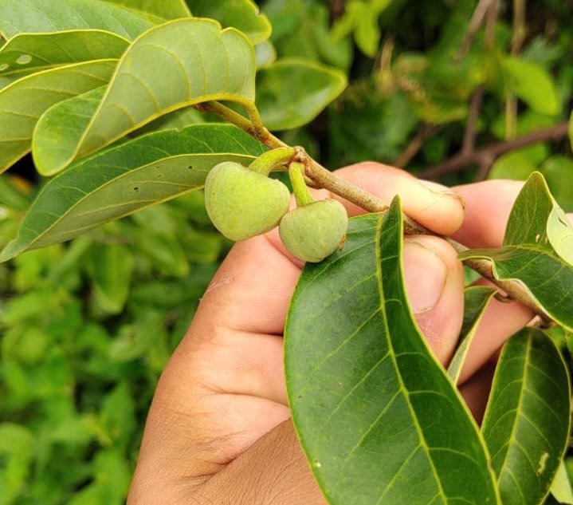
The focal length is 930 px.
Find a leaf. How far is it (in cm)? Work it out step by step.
Position in the image: (171, 77)
Edge pixels: (61, 160), (246, 39)
Apparent span = √((246 − 61)² + (160 − 39)²) = 221 px
True span ≈ 5.4 cm
Depth = focal length × true span ÷ apparent span = 930 × 5.4 ÷ 221 = 22.7 cm
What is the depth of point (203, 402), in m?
0.355
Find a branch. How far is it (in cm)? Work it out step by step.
Position in the image: (375, 201)
Edge pixels: (200, 108), (544, 316)
Apparent span = √((544 − 200)² + (316 − 108)²) = 402 px
True span ≈ 12.1 cm
Depth = focal length × true span ÷ apparent span = 930 × 12.1 ÷ 402 = 28.0 cm
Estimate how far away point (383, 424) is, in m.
0.240
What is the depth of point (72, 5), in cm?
25.3
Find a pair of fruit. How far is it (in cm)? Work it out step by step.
Position in the image: (270, 207)
Edge pixels: (205, 183), (343, 236)
Apparent span = √((343 − 205)² + (236 − 183)²) = 148 px
True span ≈ 4.0 cm
Depth = focal length × true span ÷ apparent span = 930 × 4.0 ÷ 148 = 25.1 cm
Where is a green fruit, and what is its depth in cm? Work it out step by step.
Position in the image: (244, 201)
Edge pixels: (205, 187), (283, 215)
Apparent span = √((283 − 205)² + (215 − 187)²) = 83 px
True span ≈ 2.2 cm
Depth = focal length × true span ÷ apparent span = 930 × 2.2 ÷ 83 = 24.7 cm
